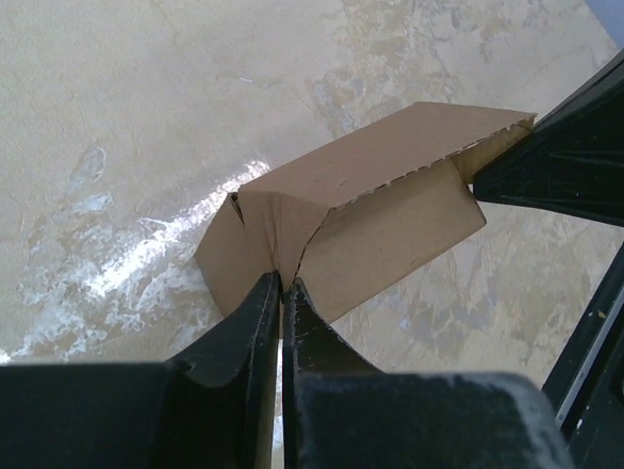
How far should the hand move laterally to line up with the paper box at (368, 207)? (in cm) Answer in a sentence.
The side-to-side move that centers the gripper on the paper box at (368, 207) is 3.5 cm right.
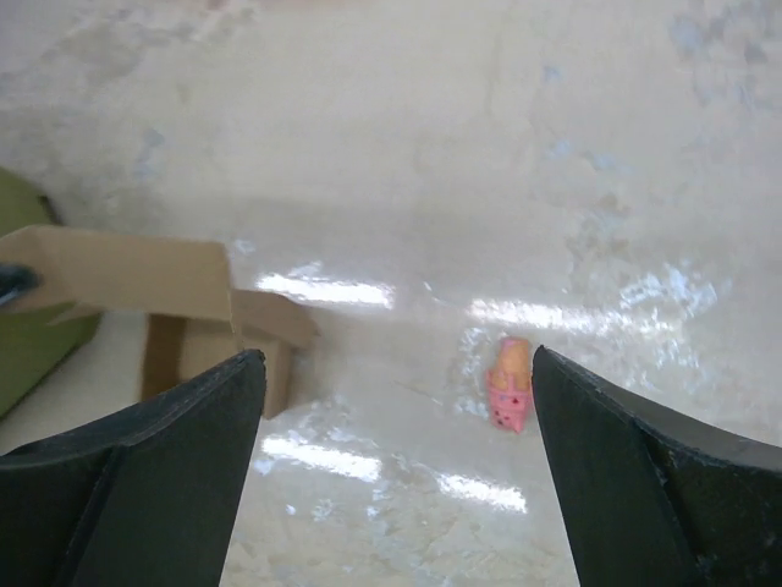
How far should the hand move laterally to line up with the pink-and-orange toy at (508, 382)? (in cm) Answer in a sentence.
The side-to-side move that centers the gripper on the pink-and-orange toy at (508, 382) is 8.2 cm right.
